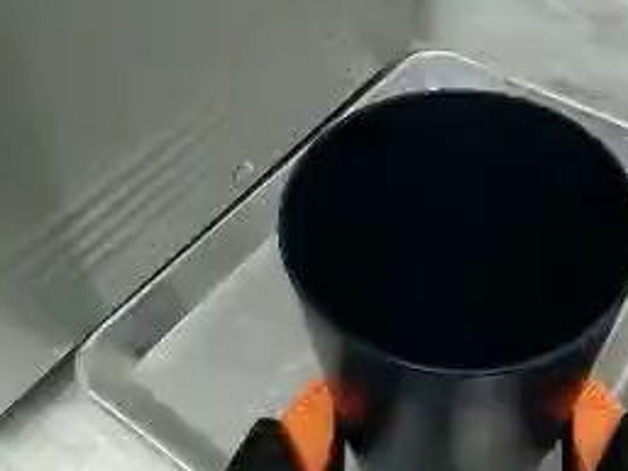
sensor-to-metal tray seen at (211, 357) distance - 327mm.
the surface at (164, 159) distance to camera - 303mm.
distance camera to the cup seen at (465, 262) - 161mm.
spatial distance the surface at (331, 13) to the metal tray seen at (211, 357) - 202mm.
